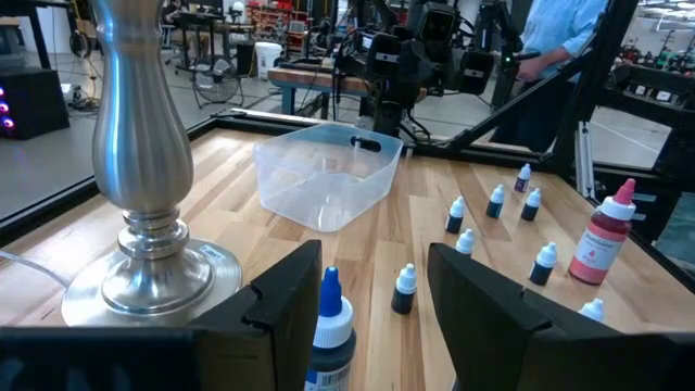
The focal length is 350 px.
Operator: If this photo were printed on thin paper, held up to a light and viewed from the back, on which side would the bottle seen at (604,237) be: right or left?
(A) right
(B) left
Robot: (B) left
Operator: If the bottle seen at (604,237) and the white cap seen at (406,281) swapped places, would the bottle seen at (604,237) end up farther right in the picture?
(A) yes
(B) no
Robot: (B) no
